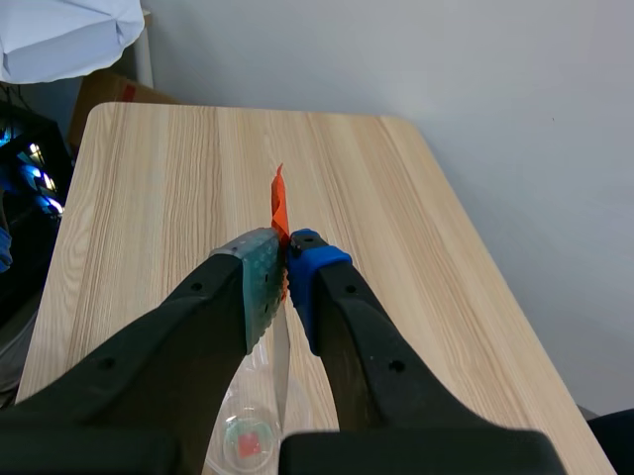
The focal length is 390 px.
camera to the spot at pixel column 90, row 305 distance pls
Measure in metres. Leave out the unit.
0.427

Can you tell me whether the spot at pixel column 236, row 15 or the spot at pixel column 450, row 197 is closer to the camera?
spot at pixel column 450, row 197

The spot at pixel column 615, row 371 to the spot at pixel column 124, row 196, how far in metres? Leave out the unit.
1.226

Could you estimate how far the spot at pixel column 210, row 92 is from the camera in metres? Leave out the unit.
0.961

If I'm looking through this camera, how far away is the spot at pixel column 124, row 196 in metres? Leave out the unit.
0.532

